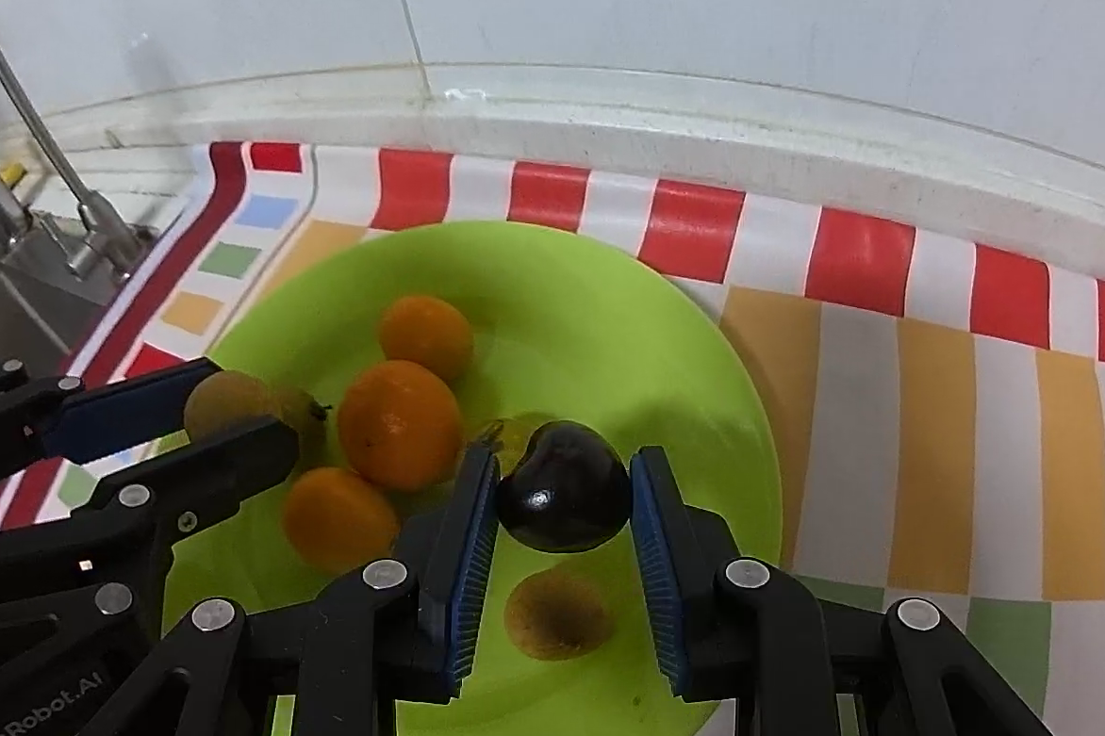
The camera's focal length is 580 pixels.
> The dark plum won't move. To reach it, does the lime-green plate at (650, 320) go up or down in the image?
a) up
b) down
b
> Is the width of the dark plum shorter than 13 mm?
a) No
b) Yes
a
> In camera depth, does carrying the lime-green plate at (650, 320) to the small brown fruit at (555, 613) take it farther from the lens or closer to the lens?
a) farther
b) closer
b
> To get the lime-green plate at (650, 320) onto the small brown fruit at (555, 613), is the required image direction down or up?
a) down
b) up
a
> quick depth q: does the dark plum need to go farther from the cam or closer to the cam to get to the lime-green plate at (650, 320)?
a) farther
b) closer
a
